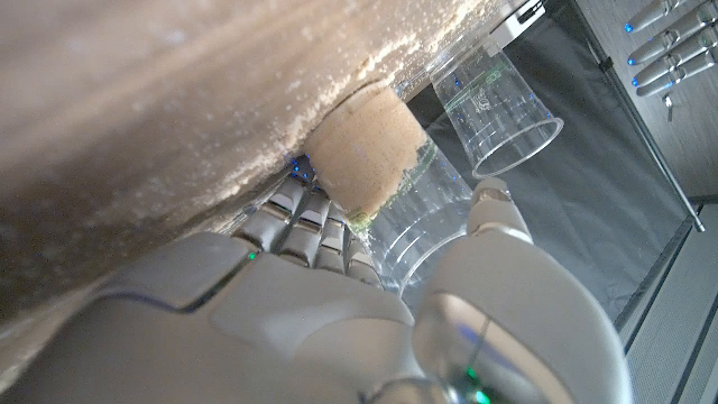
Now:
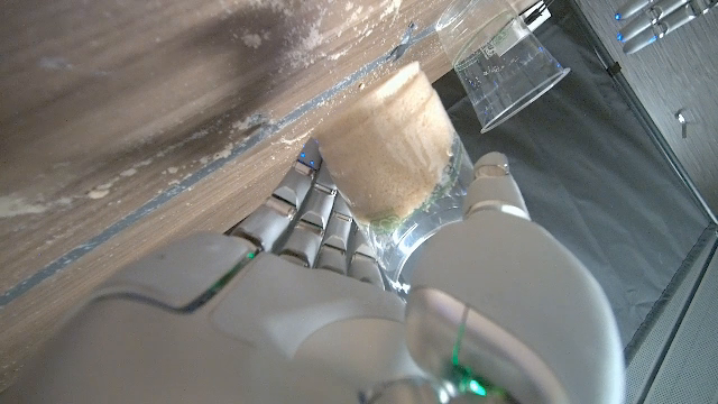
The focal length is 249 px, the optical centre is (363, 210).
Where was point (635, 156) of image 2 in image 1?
[622, 154]
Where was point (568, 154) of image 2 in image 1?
[558, 156]
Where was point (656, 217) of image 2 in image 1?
[639, 213]
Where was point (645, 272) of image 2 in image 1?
[625, 267]
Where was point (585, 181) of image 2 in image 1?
[573, 182]
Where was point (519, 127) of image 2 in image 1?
hidden
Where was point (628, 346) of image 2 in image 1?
hidden
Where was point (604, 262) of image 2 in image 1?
[588, 260]
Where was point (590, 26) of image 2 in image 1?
[585, 19]
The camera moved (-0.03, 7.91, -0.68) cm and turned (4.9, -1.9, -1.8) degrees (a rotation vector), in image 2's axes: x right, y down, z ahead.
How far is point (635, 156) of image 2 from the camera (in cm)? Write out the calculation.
In image 1: (622, 154)
Lens distortion: small
With the camera's turn undone = (622, 154) rotated by (-4.9, 1.9, 1.8) degrees = (637, 183)
Disparity in y = 183 - 156 = 27 px
Pixels from centre = 183 - 210 = -27 px
Depth = (focal length × move down - pixels from centre × move ahead) / disparity = (249 × 7.91 - (-27) × (-0.68)) / 27 = (1969.59 - 18.36) / 27 = 1951.23 / 27 = 72.3 cm
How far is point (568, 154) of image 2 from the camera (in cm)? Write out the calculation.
In image 1: (558, 156)
Lens distortion: small
With the camera's turn undone = (558, 156) rotated by (-4.9, 1.9, 1.8) degrees = (570, 183)
Disparity in y = 183 - 154 = 29 px
Pixels from centre = 183 - 210 = -27 px
Depth = (focal length × move down - pixels from centre × move ahead) / disparity = (249 × 7.91 - (-27) × (-0.68)) / 29 = (1969.59 - 18.36) / 29 = 1951.23 / 29 = 67.3 cm
